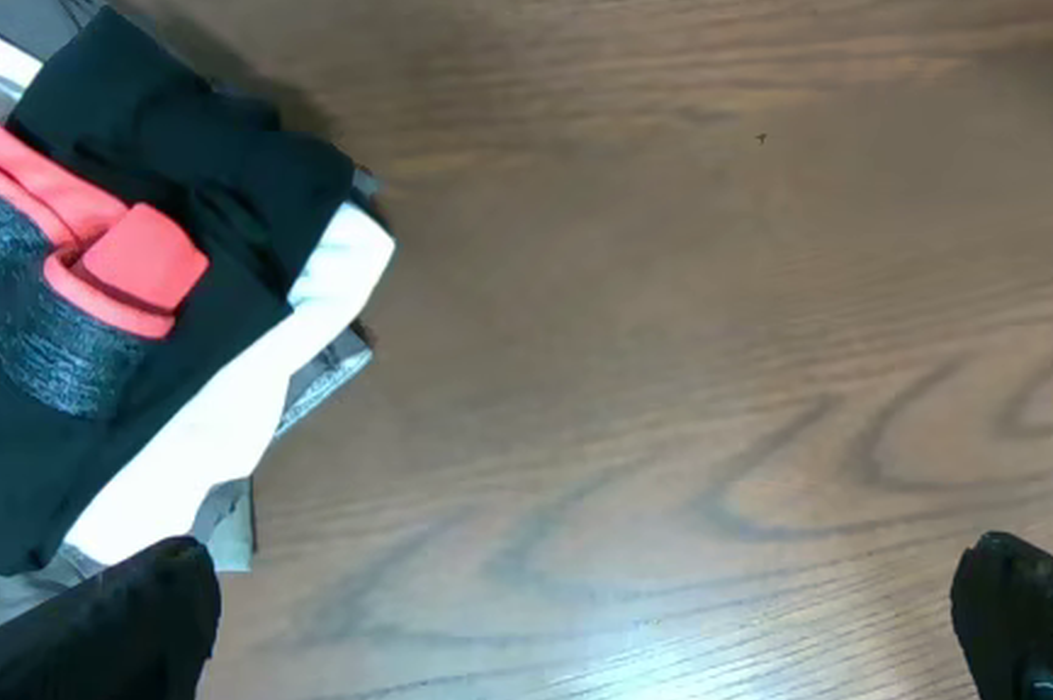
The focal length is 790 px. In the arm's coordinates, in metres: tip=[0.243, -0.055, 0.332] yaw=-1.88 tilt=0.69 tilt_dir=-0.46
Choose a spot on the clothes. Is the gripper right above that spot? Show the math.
Clothes: pixel (74, 322)
Going straight down, the gripper lands at: (505, 496)
Error right in the image ≈ -0.169 m
Error up in the image ≈ 0.066 m
Image right, in the arm's axes = (cos(yaw), sin(yaw)) = (cos(-1.88), sin(-1.88)) = (-0.304, -0.953)
Image up, in the arm's axes = (-sin(yaw), cos(yaw)) = (0.953, -0.304)
Move = error right × image right + error up × image up = -0.169 × (-0.304, -0.953) + 0.066 × (0.953, -0.304) = (0.114, 0.141) m
Target = tip + move = (0.243, -0.055) + (0.114, 0.141) = (0.357, 0.086) m
Distance to move = √(0.114² + 0.141²) = 0.181 m
Lined up (within 0.02 m)? 0.181 ≥ 0.02, so no
